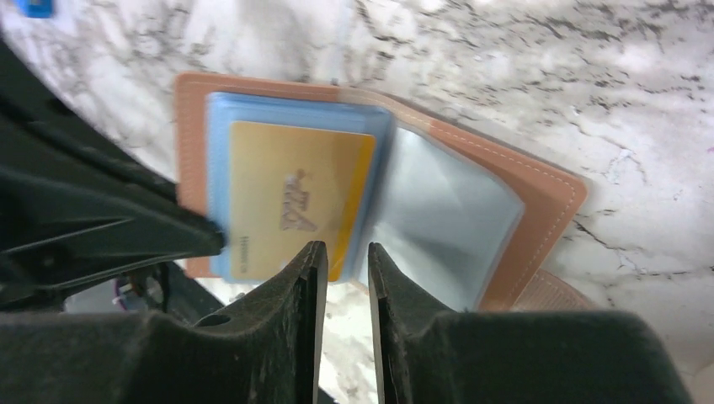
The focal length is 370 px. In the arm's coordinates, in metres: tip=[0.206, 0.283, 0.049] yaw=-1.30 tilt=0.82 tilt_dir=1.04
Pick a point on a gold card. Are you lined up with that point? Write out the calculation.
Gold card: pixel (290, 202)
Where the gripper would land if it went straight down: (385, 228)
Gap right in the image ≈ -0.031 m
Gap up in the image ≈ 0.015 m
Image right, in the arm's axes = (cos(yaw), sin(yaw)) = (cos(-1.30), sin(-1.30)) = (0.267, -0.964)
Image up, in the arm's axes = (-sin(yaw), cos(yaw)) = (0.964, 0.267)
Move = gap right · image right + gap up · image up = -0.031 · (0.267, -0.964) + 0.015 · (0.964, 0.267) = (0.006, 0.034) m
Goal = tip + move = (0.206, 0.283) + (0.006, 0.034) = (0.212, 0.317) m
Length of the move = √(0.006² + 0.034²) = 0.035 m
Lined up (within 0.02 m)? 0.035 ≥ 0.02, so no
